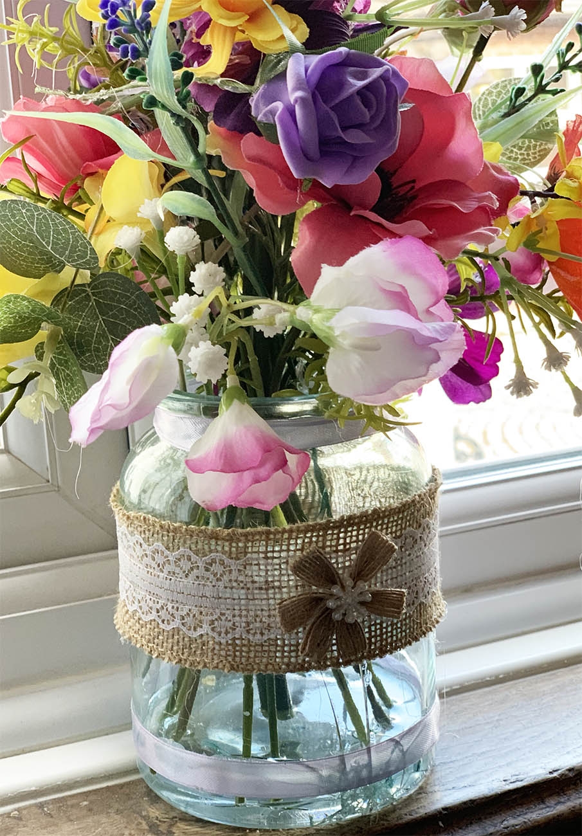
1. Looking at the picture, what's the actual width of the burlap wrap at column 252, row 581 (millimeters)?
52 mm
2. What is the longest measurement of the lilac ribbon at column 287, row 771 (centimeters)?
10.6 cm
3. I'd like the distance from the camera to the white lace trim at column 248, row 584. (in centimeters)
49.5 cm
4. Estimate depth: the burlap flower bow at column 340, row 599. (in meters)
0.496 m
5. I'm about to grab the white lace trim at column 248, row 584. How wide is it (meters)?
0.031 m
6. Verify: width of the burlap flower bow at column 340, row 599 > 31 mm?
yes
